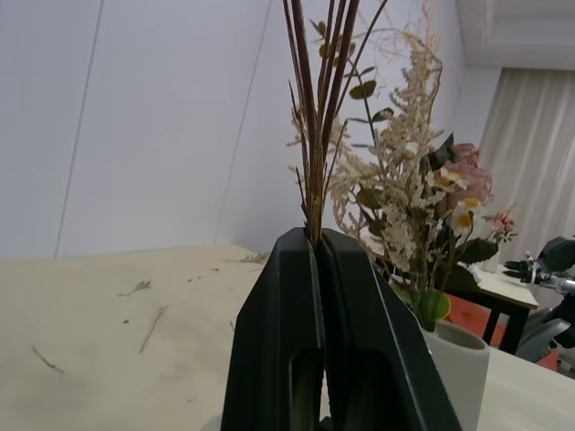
dist the spot at (202, 384) to the spot at (129, 348) in cm? Number only.
8.6
Which is farther from the spot the photo was taken from, the spot at (151, 291) or the spot at (223, 277)?
spot at (223, 277)
Need depth of the spot at (45, 196) from the camera. [cm] Number only.
51.1
Distance of the spot at (129, 348) from the lens in cm? Number only.
36.1
Where along the depth axis is the spot at (482, 178), counting from the camera in cm? Number only.
24.1
Find the real distance, not the image one, between the spot at (223, 277) and the spot at (482, 178). [cm] Number only.
49.4
How far away does the spot at (185, 289) sit from the point where this was shot in cm? Number only.
54.3
